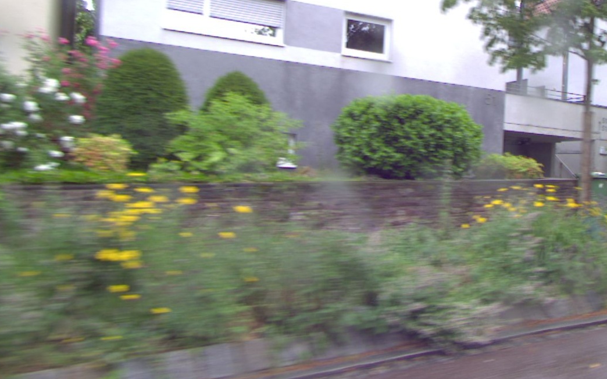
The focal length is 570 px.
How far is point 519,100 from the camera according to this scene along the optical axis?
15646 mm

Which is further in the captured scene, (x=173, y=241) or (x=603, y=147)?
(x=603, y=147)

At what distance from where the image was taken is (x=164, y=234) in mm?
4842

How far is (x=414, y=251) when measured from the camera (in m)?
6.08

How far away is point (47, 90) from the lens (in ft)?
29.6

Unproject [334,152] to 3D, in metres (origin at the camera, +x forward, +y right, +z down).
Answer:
(11.51, 0.64, -0.71)

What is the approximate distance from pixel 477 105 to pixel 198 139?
8785 mm

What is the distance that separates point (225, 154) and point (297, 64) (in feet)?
17.2

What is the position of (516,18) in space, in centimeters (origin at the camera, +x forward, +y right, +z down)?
(710, 279, -217)

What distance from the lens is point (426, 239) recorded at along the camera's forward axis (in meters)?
6.39

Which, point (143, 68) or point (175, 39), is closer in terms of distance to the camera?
point (143, 68)

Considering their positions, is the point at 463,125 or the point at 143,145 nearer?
the point at 143,145

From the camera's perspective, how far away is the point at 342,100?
45.6 feet

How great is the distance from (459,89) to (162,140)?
8.59 metres

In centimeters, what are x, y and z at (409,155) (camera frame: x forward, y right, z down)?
(1033, 195, -59)

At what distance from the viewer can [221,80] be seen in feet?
37.1

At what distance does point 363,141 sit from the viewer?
420 inches

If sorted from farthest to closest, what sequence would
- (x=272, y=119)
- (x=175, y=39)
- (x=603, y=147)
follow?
1. (x=603, y=147)
2. (x=175, y=39)
3. (x=272, y=119)

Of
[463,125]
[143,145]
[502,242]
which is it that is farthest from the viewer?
[463,125]

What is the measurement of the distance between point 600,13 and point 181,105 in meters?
6.63

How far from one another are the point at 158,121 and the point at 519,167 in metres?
6.80

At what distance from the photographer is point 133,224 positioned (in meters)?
4.81

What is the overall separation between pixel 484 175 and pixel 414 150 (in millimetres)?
2116
